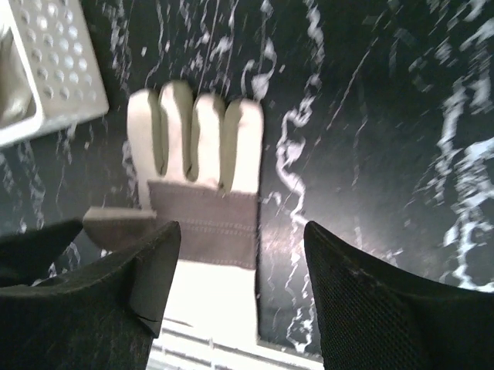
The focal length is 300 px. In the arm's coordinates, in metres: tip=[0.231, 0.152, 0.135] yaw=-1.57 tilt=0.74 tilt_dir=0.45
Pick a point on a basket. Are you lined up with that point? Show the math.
Basket: at (49, 28)
Going straight down, the gripper lands at: (297, 183)
Error right in the image ≈ -0.205 m
Error up in the image ≈ 0.129 m
Image right, in the arm's axes = (cos(yaw), sin(yaw)) = (cos(-1.57), sin(-1.57)) = (0.001, -1.000)
Image up, in the arm's axes = (-sin(yaw), cos(yaw)) = (1.000, 0.001)
Move = error right × image right + error up × image up = -0.205 × (0.001, -1.000) + 0.129 × (1.000, 0.001) = (0.129, 0.205) m
Goal = tip + move = (0.231, 0.152) + (0.129, 0.205) = (0.360, 0.357) m
Length of the move = √(0.129² + 0.205²) = 0.242 m
Lined up (within 0.02 m)? 0.242 ≥ 0.02, so no
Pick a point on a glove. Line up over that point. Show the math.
Glove: at (196, 150)
Going straight down, the gripper lands at: (297, 183)
Error right in the image ≈ -0.091 m
Error up in the image ≈ 0.026 m
Image right, in the arm's axes = (cos(yaw), sin(yaw)) = (cos(-1.57), sin(-1.57)) = (0.001, -1.000)
Image up, in the arm's axes = (-sin(yaw), cos(yaw)) = (1.000, 0.001)
Move = error right × image right + error up × image up = -0.091 × (0.001, -1.000) + 0.026 × (1.000, 0.001) = (0.026, 0.091) m
Goal = tip + move = (0.231, 0.152) + (0.026, 0.091) = (0.257, 0.243) m
Length of the move = √(0.026² + 0.091²) = 0.095 m
Already lined up (within 0.02 m)? 0.095 ≥ 0.02, so no
